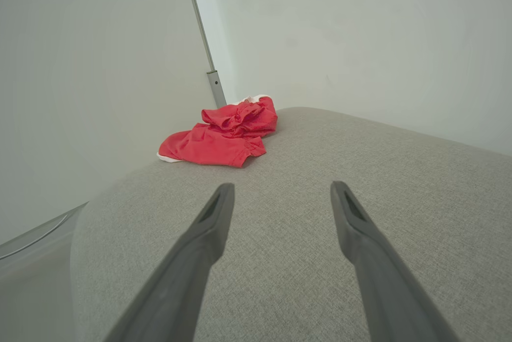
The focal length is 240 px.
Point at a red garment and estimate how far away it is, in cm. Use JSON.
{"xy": [222, 143], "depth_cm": 35.5}
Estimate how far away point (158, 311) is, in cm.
5.7
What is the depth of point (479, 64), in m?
0.401
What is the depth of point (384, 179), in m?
0.261
